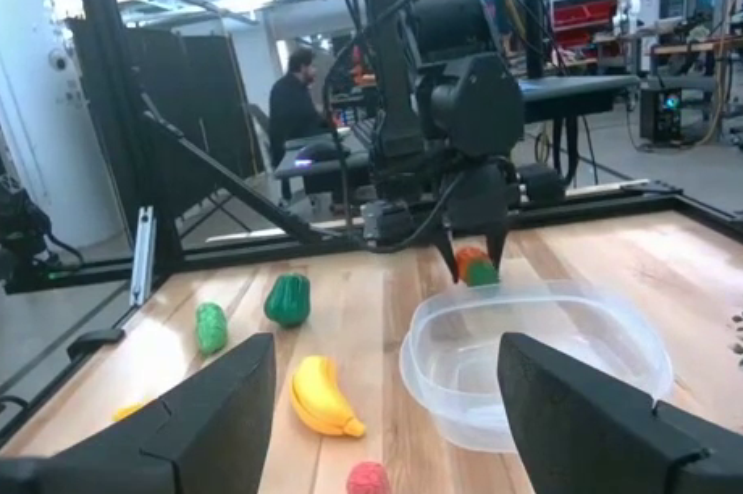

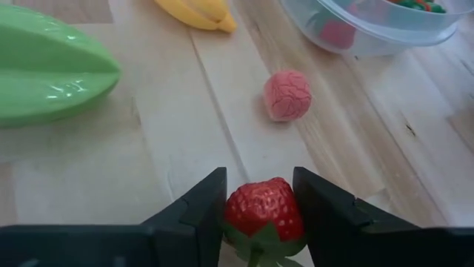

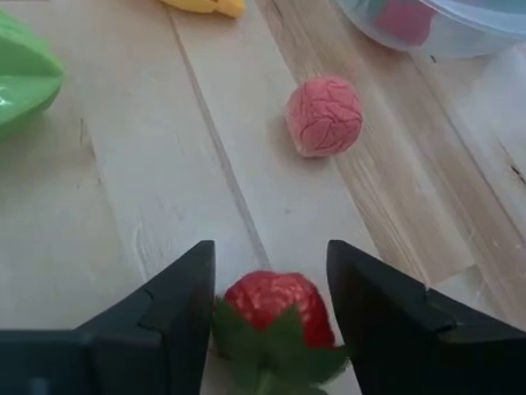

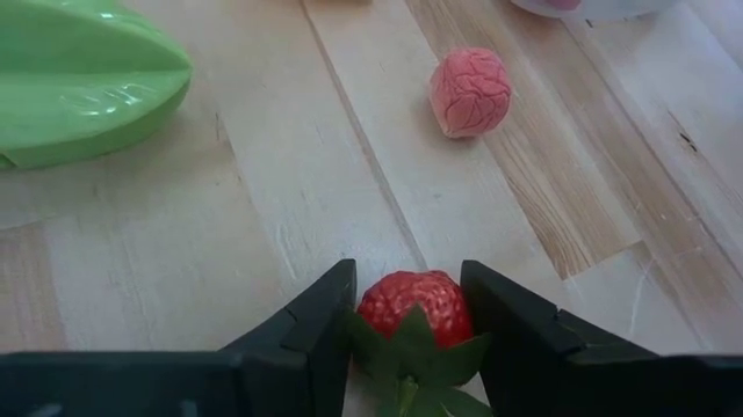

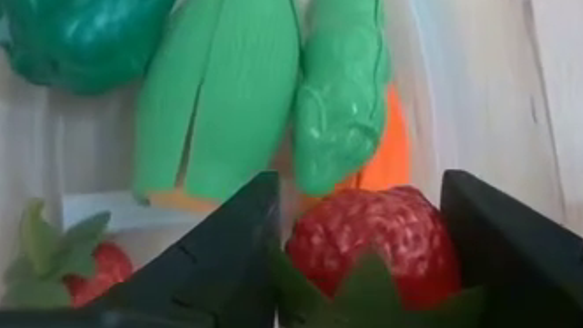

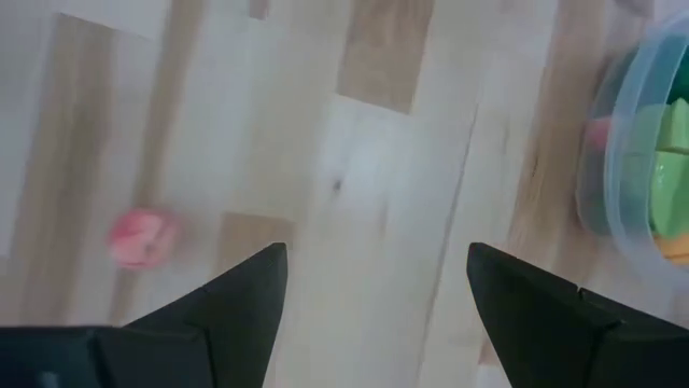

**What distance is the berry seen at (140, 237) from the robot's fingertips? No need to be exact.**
11 cm.

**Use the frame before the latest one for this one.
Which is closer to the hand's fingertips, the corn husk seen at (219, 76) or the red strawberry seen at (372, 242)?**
The red strawberry.

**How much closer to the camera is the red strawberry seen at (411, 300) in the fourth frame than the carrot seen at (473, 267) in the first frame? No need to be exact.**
45 cm.

